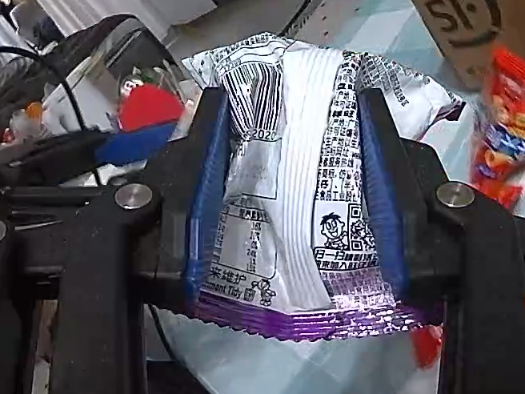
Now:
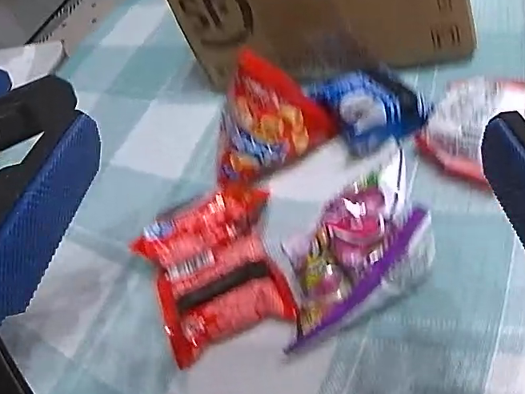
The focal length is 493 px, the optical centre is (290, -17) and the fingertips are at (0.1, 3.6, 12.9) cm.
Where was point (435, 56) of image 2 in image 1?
out of view
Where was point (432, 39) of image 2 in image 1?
out of view
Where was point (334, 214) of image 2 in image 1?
out of view
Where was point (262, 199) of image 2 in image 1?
[516, 193]
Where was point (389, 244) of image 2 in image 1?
out of view
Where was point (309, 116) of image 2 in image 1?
out of view
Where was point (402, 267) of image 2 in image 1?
out of view
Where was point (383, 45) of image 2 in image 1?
out of view
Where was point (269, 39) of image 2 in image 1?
[517, 34]
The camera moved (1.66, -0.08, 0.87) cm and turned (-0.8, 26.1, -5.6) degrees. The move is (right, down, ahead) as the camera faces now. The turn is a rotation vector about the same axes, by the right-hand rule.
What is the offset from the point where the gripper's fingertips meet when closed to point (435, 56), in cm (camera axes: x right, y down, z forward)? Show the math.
Match in image 1: out of view, so can't triangulate
Estimated depth: about 36.7 cm
Right of the camera: about 11.2 cm
Down from the camera: about 5.7 cm
Offset = (right, down, depth) - fingertips = (11.2, 5.7, 36.7) - (0.1, 3.6, 12.9) = (11.1, 2.1, 23.8) cm
Between the fingers? no
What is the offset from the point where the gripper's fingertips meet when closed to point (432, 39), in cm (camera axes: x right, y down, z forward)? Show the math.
Match in image 1: out of view, so can't triangulate
Estimated depth: about 35.8 cm
Right of the camera: about 10.6 cm
Down from the camera: about 4.2 cm
Offset = (right, down, depth) - fingertips = (10.6, 4.2, 35.8) - (0.1, 3.6, 12.9) = (10.5, 0.6, 22.9) cm
Between the fingers? no
